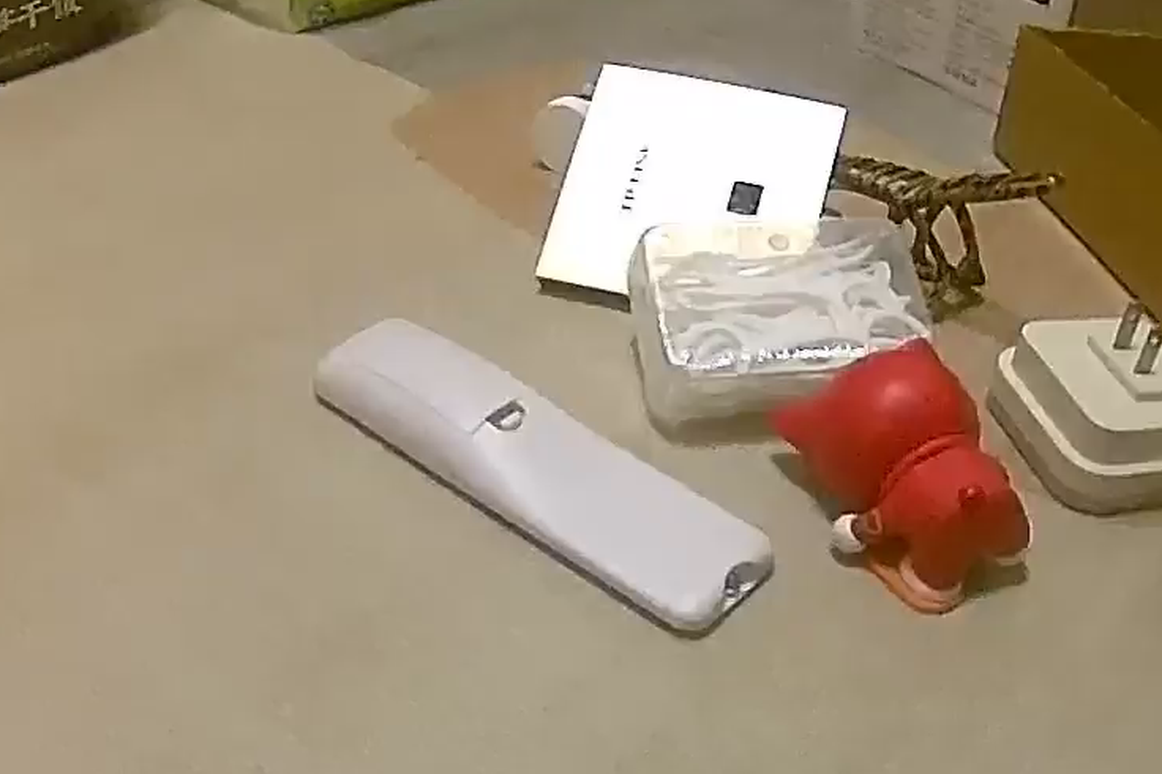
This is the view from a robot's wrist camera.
Query: Before I go further, how long is the red figurine?
Options: 2.6 inches | 4.2 inches | 1.6 inches | 6.8 inches
Result: 2.6 inches
Query: How much distance separates the camera from the white remote?
Options: 3.2 inches | 6.4 inches | 12.6 inches | 24.8 inches
Result: 12.6 inches
Query: distance from camera to the white charger @ [1110, 414]?
Options: 4.8 inches | 12.8 inches | 7.9 inches
Result: 12.8 inches
